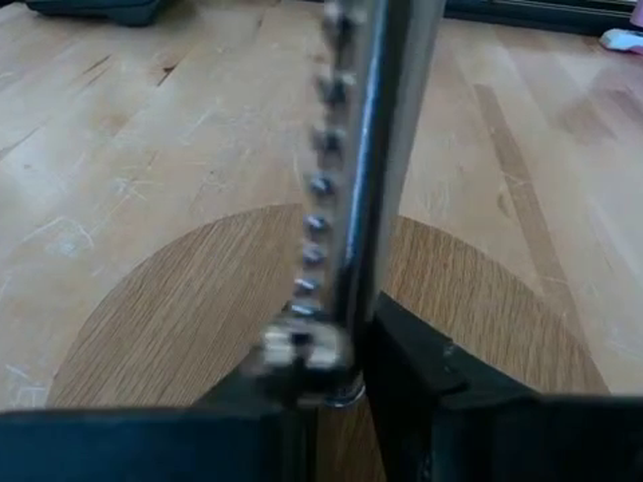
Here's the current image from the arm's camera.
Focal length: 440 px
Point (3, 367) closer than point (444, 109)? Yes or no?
Yes
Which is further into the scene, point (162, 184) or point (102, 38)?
point (102, 38)
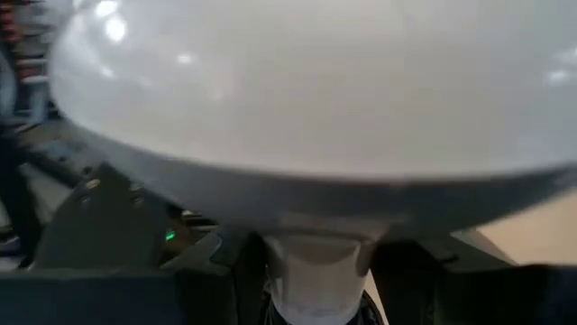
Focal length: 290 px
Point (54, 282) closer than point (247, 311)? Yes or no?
Yes
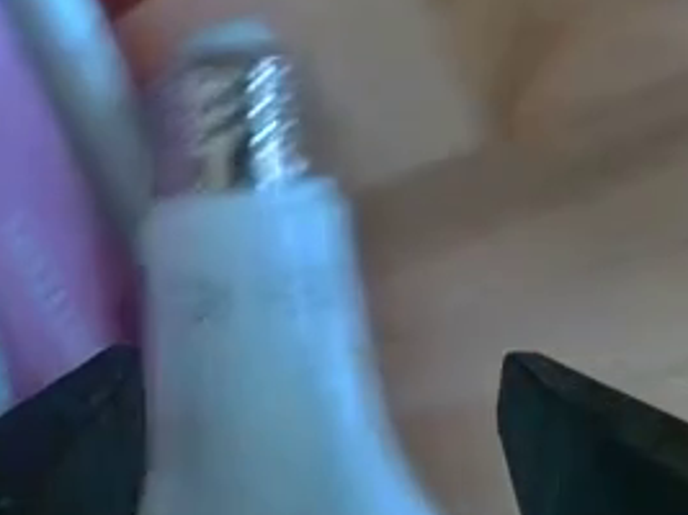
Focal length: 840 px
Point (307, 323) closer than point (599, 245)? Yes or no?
Yes
